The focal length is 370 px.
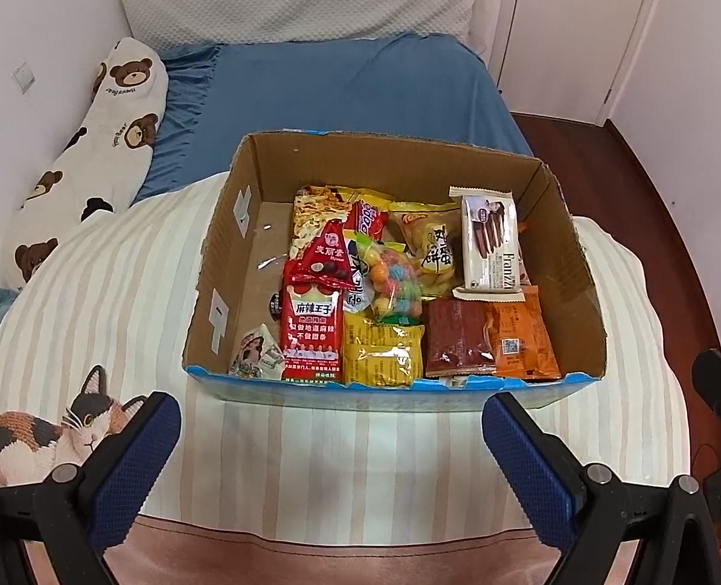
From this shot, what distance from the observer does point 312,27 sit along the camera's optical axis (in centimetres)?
126.1

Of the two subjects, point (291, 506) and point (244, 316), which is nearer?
point (291, 506)

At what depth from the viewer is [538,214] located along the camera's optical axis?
38.6 cm

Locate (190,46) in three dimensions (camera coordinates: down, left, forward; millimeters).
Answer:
(-1058, 704, 1222)

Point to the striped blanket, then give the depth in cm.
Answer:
(116, 287), 36.3 cm

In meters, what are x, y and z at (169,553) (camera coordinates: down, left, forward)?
(0.262, 0.181, 0.267)

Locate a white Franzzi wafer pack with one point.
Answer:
[489,242]

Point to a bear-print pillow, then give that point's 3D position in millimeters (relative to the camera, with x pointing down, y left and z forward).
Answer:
(98,149), at (-443, 797, 880)

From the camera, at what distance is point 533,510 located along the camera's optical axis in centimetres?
7.8

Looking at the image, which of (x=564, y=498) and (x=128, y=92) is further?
(x=128, y=92)

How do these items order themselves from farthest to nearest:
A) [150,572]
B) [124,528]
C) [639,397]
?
1. [639,397]
2. [150,572]
3. [124,528]

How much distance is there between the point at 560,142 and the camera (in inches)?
68.10

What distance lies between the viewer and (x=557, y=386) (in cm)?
25.6

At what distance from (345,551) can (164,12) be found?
5.942 ft

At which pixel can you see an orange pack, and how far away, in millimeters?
[518, 342], 328 millimeters

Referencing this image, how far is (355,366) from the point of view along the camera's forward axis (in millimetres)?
326

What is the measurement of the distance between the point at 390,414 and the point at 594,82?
2230mm

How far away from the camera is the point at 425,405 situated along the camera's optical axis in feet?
0.985

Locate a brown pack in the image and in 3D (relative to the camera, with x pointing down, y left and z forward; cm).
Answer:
(458, 339), at (4.3, -9.1, 33.7)

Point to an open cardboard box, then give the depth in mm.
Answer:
(563, 215), 341 mm

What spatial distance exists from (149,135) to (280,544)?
1.176m

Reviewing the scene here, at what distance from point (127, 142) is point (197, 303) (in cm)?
100.9

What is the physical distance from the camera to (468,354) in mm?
330
